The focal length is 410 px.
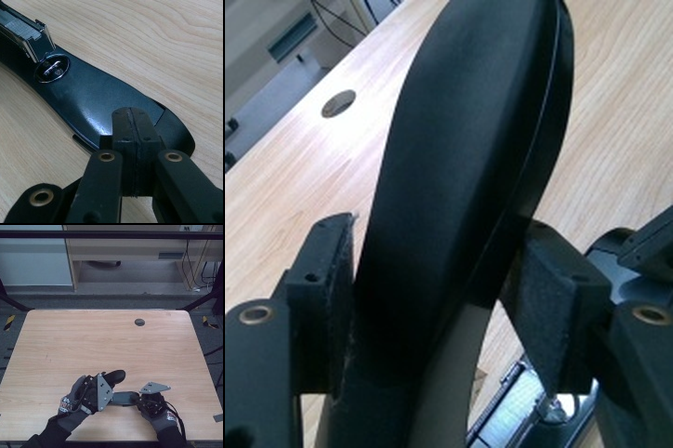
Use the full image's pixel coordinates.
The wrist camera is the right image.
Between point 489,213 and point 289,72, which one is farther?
point 289,72

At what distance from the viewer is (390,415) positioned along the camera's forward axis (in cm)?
8.2

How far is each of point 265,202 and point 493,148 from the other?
392 millimetres

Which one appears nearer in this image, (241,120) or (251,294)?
(251,294)

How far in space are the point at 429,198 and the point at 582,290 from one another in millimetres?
32

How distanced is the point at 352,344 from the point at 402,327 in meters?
0.01

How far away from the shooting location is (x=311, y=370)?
0.242 feet

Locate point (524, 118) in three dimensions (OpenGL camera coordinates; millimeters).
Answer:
(13, 19, -77)

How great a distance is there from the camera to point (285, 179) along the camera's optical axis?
0.42 meters

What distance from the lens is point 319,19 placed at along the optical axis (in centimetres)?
138.9

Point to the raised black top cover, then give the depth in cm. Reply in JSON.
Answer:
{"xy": [466, 159], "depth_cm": 7.9}

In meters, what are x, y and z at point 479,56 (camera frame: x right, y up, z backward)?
(0.006, 0.032, -0.080)

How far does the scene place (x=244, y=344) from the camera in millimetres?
58

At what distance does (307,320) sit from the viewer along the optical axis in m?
0.07

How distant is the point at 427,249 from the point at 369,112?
1.276 ft

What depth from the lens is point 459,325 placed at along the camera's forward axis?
0.09m

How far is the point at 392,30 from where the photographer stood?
545 mm
